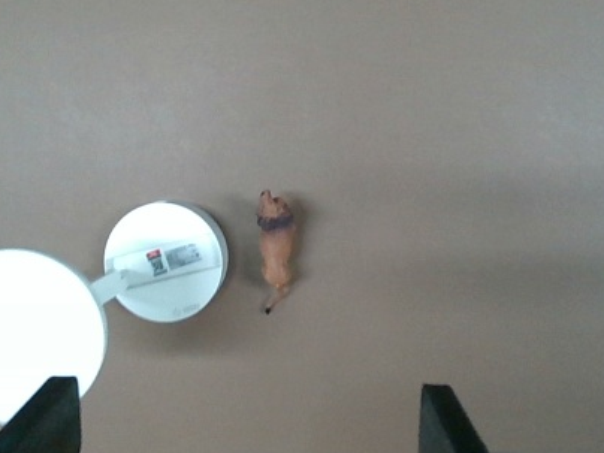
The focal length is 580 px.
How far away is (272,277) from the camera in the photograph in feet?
1.798

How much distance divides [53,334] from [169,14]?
34.3 cm

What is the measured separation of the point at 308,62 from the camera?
57.2cm

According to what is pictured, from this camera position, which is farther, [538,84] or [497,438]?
[497,438]

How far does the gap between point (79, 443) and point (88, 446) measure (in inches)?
21.04

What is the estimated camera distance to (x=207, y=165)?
58.7cm

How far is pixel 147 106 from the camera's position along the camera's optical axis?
58.1 centimetres

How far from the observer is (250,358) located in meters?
0.610

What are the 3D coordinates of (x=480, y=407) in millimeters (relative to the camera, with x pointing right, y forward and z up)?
(184, 610, -186)

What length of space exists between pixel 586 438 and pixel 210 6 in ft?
1.920

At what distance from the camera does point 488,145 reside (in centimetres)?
57.8

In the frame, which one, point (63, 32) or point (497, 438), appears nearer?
point (63, 32)

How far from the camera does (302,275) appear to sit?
0.598 metres

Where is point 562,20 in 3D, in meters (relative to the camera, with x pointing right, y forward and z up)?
(0.256, 0.562, 0.203)

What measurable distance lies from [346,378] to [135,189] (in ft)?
0.961

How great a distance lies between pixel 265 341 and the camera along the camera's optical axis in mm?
607

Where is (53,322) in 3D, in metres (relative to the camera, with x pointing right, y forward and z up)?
(-0.165, 0.381, -0.063)

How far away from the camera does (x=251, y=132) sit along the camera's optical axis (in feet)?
1.909

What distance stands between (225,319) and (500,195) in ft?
1.006

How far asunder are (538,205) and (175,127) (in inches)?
14.72

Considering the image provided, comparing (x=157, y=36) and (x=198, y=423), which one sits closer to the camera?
(x=157, y=36)
